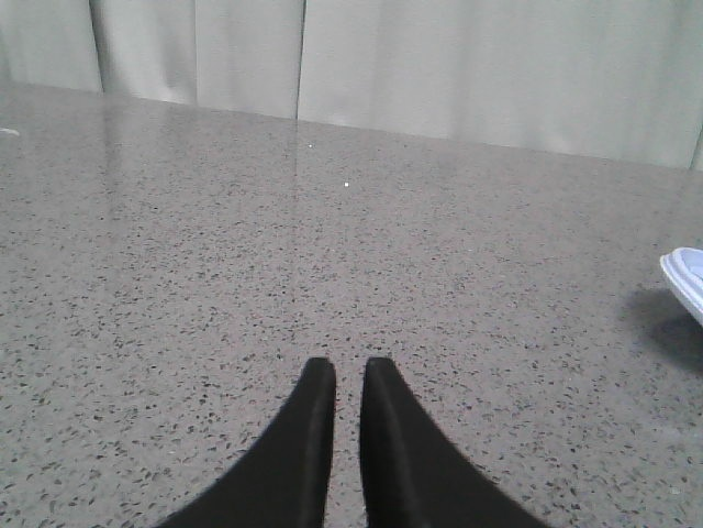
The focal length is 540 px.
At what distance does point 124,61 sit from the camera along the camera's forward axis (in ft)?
2.102

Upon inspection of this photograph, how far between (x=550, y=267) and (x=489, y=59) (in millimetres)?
316

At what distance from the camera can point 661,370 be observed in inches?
10.32

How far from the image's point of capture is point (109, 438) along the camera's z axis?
19.4 cm

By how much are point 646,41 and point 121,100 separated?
1.876ft

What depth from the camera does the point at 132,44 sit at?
24.81 inches

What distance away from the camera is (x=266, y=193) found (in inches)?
16.49

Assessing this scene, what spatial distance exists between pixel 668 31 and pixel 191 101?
517 mm

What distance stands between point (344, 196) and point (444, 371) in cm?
21.0

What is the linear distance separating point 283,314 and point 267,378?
0.162ft

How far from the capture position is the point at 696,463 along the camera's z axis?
8.30 inches

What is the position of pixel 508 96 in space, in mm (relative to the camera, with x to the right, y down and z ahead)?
(171, -160, 596)

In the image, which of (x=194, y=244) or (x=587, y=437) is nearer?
(x=587, y=437)

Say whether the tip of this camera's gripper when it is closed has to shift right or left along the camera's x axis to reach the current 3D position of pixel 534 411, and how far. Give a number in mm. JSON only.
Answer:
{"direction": "right", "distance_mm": 77}

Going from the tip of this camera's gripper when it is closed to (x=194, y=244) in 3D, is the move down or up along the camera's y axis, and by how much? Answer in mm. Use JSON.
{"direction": "up", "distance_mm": 32}

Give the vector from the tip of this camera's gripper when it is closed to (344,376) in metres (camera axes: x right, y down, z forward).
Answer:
(-0.003, 0.025, 0.119)

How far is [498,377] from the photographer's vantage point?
246mm

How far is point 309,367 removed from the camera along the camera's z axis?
106 millimetres

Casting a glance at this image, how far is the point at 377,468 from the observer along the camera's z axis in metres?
0.088

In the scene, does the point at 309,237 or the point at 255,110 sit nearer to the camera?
the point at 309,237

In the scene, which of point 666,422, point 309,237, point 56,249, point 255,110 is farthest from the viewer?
point 255,110

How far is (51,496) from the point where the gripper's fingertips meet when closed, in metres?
0.119

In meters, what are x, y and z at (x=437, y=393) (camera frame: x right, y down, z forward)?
(0.037, 0.065, 0.233)

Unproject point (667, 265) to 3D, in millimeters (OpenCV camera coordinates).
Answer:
(161, 12, 279)

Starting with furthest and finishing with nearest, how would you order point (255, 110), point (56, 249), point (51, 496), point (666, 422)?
point (255, 110) > point (56, 249) > point (666, 422) > point (51, 496)

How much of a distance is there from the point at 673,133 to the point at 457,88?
23.5 centimetres

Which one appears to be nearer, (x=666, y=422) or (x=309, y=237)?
(x=666, y=422)
